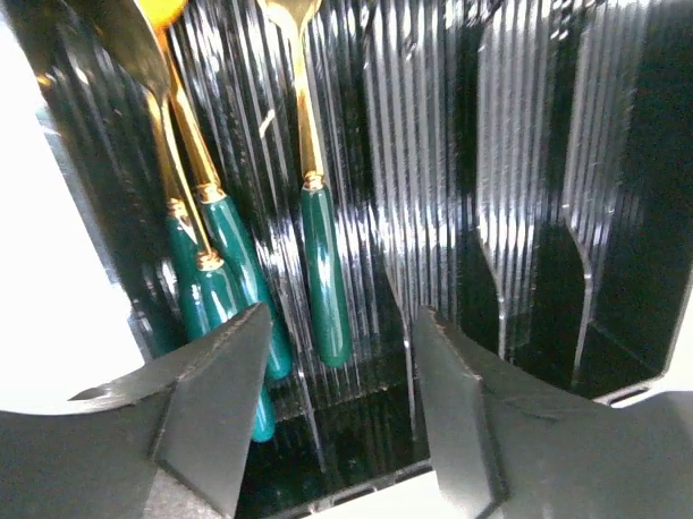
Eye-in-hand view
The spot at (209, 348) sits 10.3cm from the camera.
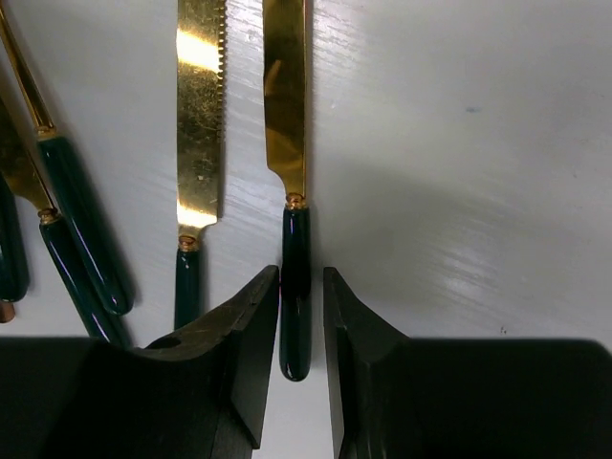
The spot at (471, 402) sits 3.1cm from the camera.
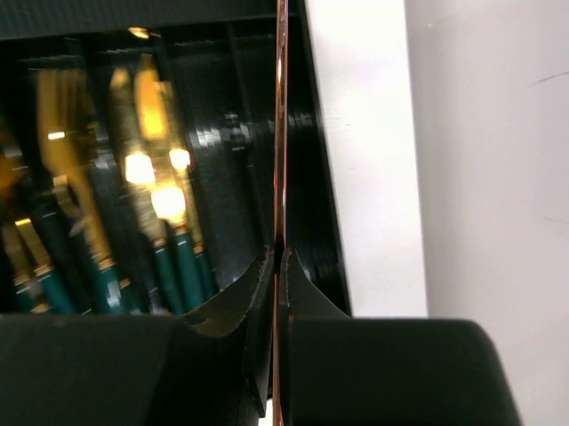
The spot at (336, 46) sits 27.5cm from the camera.
